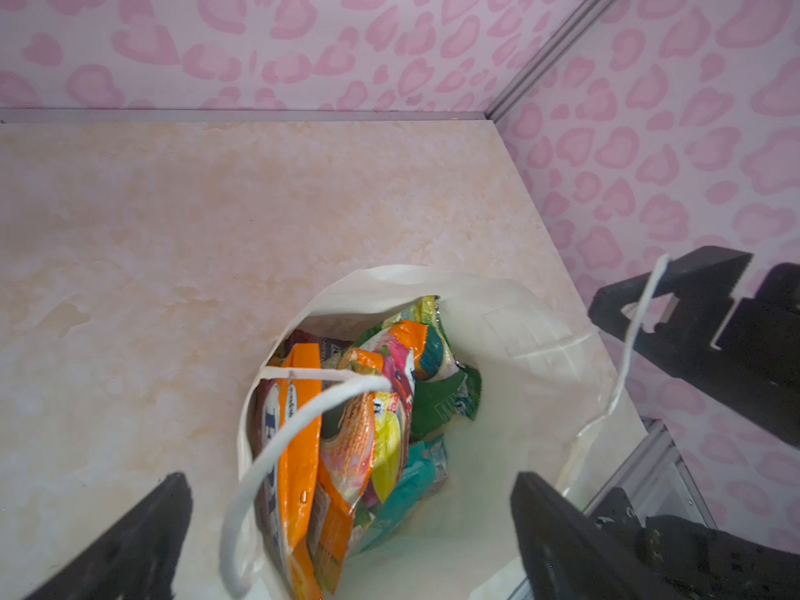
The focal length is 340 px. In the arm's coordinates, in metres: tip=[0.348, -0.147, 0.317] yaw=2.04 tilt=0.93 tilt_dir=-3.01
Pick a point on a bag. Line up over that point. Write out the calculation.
Bag: pixel (527, 380)
Going straight down, the gripper lands at: (276, 473)
Gap right in the picture ≈ 0.196 m
Gap up in the picture ≈ 0.055 m
Picture right, in the arm's axes = (cos(yaw), sin(yaw)) = (cos(2.04), sin(2.04)) = (-0.452, 0.892)
Picture up, in the arm's axes = (-sin(yaw), cos(yaw)) = (-0.892, -0.452)
Move = gap right * picture right + gap up * picture up = 0.196 * (-0.452, 0.892) + 0.055 * (-0.892, -0.452) = (-0.138, 0.150) m
Goal = tip + move = (0.348, -0.147) + (-0.138, 0.150) = (0.210, 0.003) m
Distance to move = sqrt((-0.138)^2 + 0.150^2) = 0.204 m
Lined up to begin with (within 0.02 m)? 0.204 >= 0.02, so no
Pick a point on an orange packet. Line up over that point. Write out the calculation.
Orange packet: pixel (287, 486)
Going straight down, the gripper lands at: (276, 473)
Gap right in the picture ≈ 0.007 m
Gap up in the picture ≈ -0.007 m
Picture right, in the arm's axes = (cos(yaw), sin(yaw)) = (cos(2.04), sin(2.04)) = (-0.452, 0.892)
Picture up, in the arm's axes = (-sin(yaw), cos(yaw)) = (-0.892, -0.452)
Move = gap right * picture right + gap up * picture up = 0.007 * (-0.452, 0.892) + (-0.007) * (-0.892, -0.452) = (0.003, 0.009) m
Goal = tip + move = (0.348, -0.147) + (0.003, 0.009) = (0.351, -0.138) m
Distance to move = sqrt(0.003^2 + 0.009^2) = 0.009 m
Lined up to begin with (within 0.02 m)? 0.009 < 0.02, so yes
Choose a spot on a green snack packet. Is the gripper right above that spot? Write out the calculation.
Green snack packet: pixel (440, 398)
Going straight down, the gripper lands at: (276, 473)
Gap right in the picture ≈ 0.155 m
Gap up in the picture ≈ 0.047 m
Picture right, in the arm's axes = (cos(yaw), sin(yaw)) = (cos(2.04), sin(2.04)) = (-0.452, 0.892)
Picture up, in the arm's axes = (-sin(yaw), cos(yaw)) = (-0.892, -0.452)
Move = gap right * picture right + gap up * picture up = 0.155 * (-0.452, 0.892) + 0.047 * (-0.892, -0.452) = (-0.112, 0.117) m
Goal = tip + move = (0.348, -0.147) + (-0.112, 0.117) = (0.236, -0.030) m
Distance to move = sqrt((-0.112)^2 + 0.117^2) = 0.162 m
Lined up (within 0.02 m)? 0.162 >= 0.02, so no
